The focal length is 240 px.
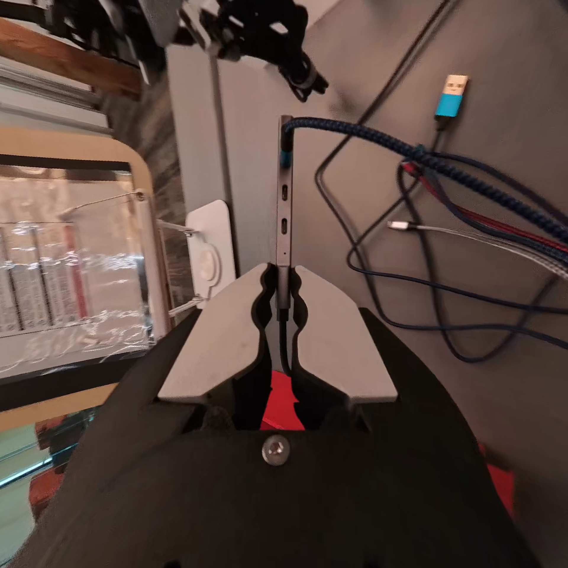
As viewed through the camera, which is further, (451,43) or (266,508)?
(451,43)

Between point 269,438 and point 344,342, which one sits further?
point 344,342

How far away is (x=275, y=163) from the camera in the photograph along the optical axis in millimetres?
320

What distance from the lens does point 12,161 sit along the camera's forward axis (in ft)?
0.865

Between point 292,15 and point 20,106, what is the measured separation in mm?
4335

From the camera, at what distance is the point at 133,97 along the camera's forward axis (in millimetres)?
2397

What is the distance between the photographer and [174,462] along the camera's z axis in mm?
48

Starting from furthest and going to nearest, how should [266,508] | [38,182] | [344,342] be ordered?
[38,182] > [344,342] > [266,508]

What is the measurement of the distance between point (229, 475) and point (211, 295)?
464 mm

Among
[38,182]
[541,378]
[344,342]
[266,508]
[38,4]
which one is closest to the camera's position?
[266,508]

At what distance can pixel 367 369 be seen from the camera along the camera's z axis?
0.232ft

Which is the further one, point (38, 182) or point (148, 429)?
point (38, 182)

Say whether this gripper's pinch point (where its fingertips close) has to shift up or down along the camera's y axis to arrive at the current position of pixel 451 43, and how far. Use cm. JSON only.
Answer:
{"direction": "up", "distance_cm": 17.1}

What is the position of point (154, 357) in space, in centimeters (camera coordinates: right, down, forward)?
(-4.1, 2.3, 7.5)

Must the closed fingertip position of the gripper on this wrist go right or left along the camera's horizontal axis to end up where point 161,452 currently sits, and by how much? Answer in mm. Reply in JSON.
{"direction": "left", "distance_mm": 25}

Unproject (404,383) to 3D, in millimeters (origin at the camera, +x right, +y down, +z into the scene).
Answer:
(34, 28, 67)

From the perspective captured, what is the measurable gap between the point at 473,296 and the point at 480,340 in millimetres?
38

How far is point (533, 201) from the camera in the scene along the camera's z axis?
0.160 meters

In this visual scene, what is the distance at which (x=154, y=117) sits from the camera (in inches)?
89.06

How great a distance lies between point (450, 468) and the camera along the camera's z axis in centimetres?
5.0

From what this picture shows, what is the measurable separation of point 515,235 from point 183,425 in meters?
0.229

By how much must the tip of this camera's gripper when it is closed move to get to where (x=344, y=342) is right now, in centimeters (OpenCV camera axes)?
(2.1, 2.9, -6.4)

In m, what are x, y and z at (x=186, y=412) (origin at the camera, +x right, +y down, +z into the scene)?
(-0.025, 0.033, 0.060)

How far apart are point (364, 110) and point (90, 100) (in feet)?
16.657

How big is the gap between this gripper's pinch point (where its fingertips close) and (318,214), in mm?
163

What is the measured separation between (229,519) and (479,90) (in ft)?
0.880

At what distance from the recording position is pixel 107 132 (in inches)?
128.50
